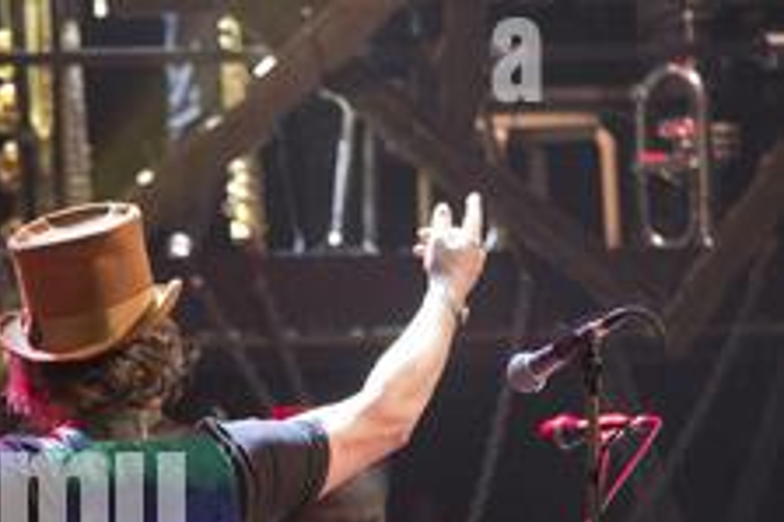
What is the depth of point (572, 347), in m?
13.078
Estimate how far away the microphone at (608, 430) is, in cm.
1349.2
